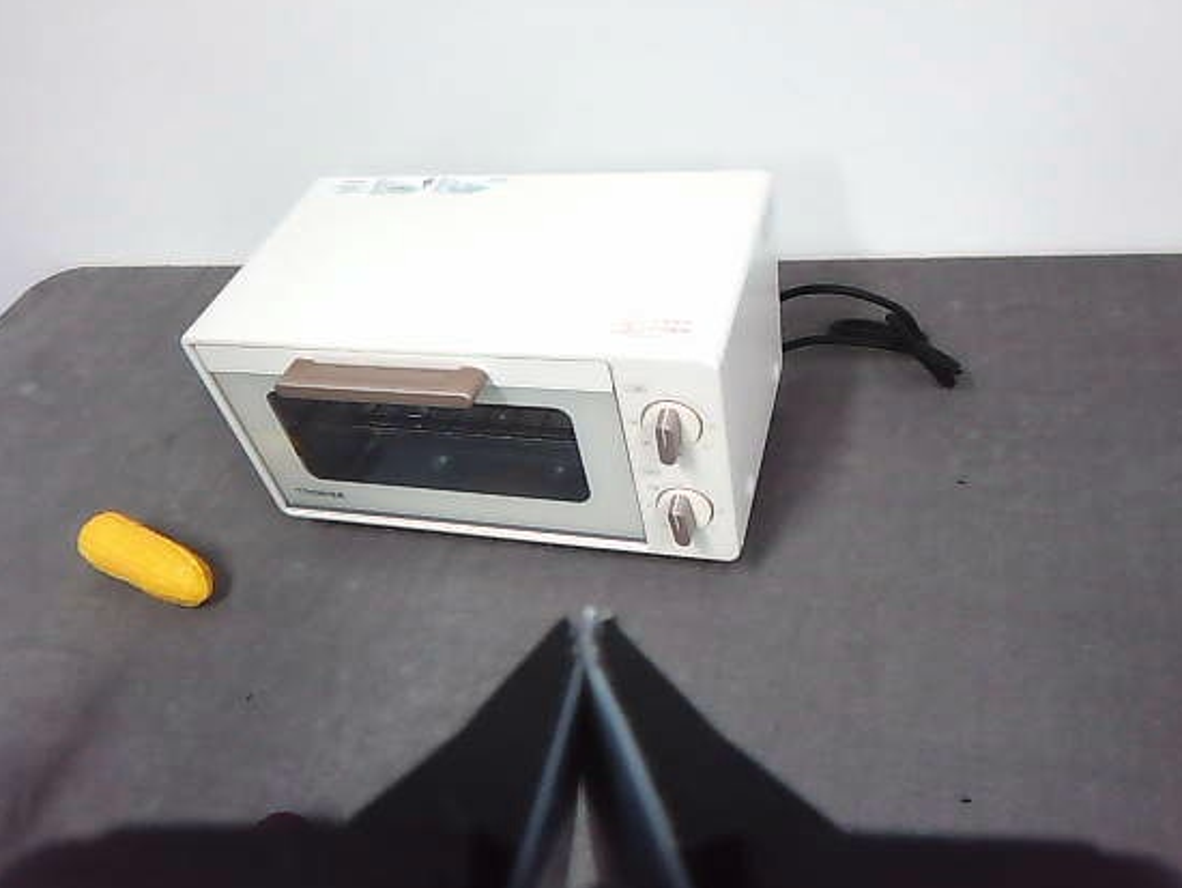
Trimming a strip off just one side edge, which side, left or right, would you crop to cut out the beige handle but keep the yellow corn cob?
right
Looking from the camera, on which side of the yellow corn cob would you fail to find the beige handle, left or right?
left
